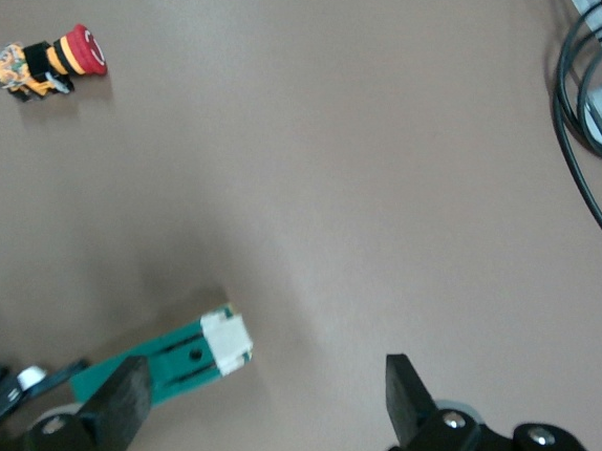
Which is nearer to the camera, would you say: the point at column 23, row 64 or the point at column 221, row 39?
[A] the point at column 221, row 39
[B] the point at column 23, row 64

B

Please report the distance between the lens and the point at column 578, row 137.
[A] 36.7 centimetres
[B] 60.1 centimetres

A

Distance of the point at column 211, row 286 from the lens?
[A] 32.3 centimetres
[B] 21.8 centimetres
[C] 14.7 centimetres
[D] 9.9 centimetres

A

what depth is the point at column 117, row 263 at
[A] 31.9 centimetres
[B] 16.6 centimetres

A

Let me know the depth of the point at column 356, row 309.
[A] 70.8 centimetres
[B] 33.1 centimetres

B

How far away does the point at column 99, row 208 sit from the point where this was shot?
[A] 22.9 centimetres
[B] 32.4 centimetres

B

